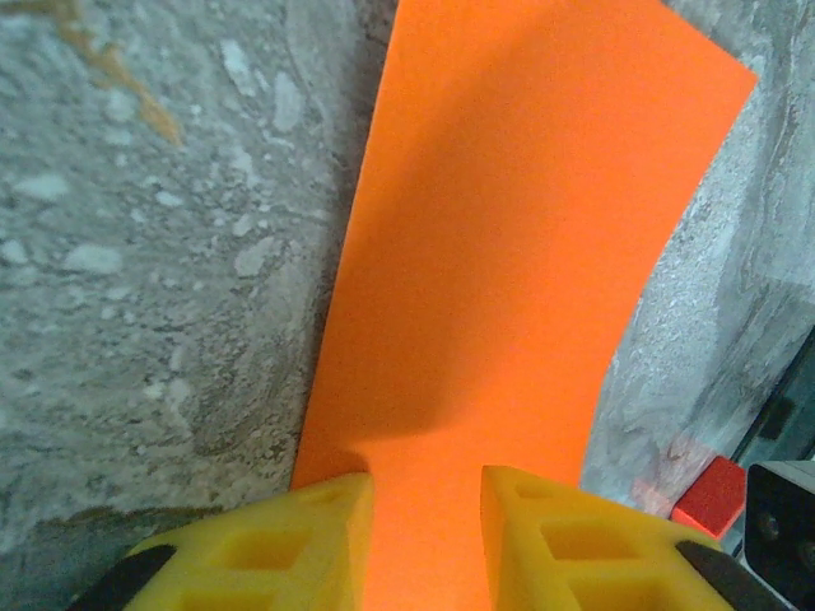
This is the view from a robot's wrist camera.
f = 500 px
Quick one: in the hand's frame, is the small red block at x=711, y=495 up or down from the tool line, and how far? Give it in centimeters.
Down 19.1 cm.

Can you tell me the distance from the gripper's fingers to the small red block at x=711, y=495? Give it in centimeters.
33.2 cm.

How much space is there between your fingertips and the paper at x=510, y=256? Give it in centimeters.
4.7 cm.

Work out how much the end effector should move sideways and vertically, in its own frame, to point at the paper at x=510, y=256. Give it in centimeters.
Right 1.5 cm and up 4.2 cm.

